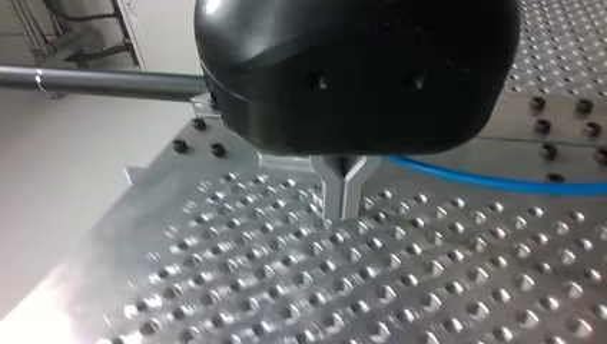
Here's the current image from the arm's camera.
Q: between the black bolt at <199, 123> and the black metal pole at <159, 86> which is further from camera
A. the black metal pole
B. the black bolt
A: A
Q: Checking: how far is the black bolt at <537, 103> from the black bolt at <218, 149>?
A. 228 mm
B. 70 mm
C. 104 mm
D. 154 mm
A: A
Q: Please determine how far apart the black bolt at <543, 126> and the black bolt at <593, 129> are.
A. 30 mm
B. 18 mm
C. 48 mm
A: A
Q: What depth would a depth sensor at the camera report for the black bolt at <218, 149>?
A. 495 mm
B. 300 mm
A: B
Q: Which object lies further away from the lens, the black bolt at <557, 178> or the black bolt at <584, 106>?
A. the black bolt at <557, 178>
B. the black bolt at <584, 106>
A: B
